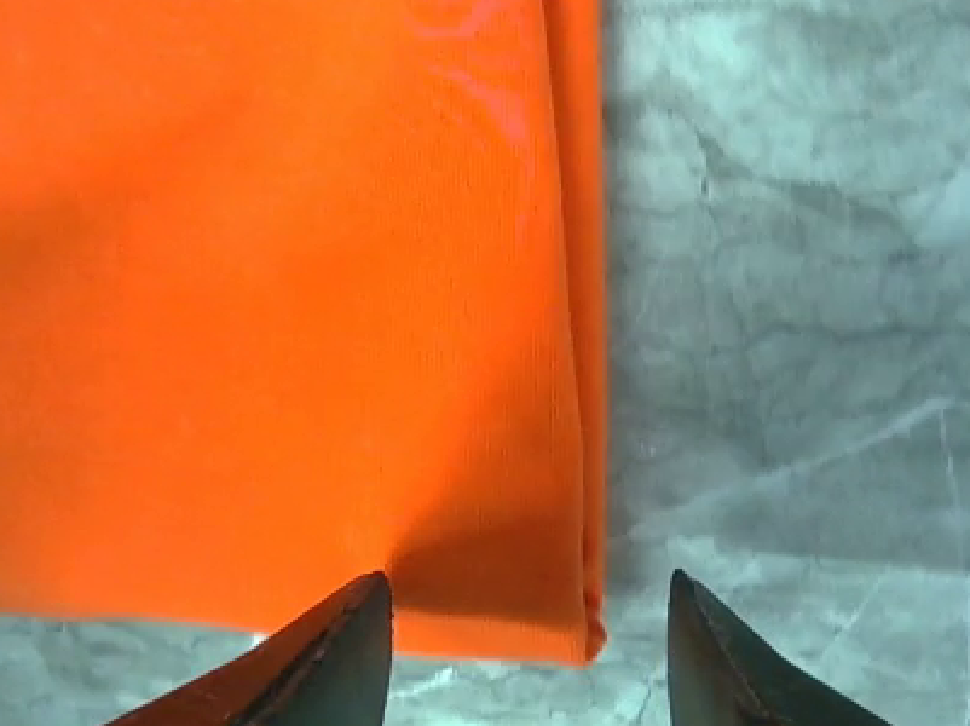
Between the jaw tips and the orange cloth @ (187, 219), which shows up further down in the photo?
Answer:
the jaw tips
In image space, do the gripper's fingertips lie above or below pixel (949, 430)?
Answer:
below
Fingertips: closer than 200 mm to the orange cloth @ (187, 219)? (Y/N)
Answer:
Y
